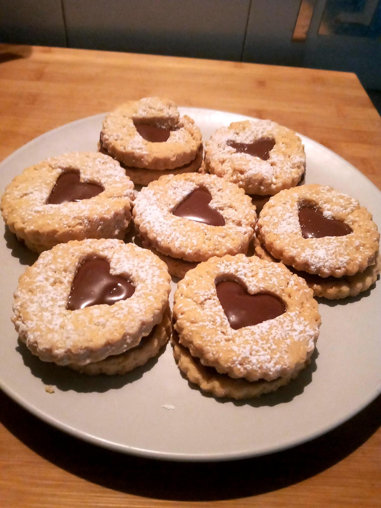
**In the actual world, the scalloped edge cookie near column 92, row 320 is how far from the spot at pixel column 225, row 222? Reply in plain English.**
Around 7.9cm.

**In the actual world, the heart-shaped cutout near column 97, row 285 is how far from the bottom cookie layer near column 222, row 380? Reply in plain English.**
Around 5.9cm.

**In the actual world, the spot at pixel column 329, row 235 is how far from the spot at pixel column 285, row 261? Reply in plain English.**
Around 2.4cm.

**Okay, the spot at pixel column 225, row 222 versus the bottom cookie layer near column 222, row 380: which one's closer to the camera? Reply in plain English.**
The bottom cookie layer near column 222, row 380 is closer.

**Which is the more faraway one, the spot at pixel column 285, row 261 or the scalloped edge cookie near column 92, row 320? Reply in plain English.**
The spot at pixel column 285, row 261 is more distant.

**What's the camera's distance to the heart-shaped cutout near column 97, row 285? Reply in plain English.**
24.7cm or so.

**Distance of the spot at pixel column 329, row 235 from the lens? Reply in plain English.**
28.0cm, roughly.

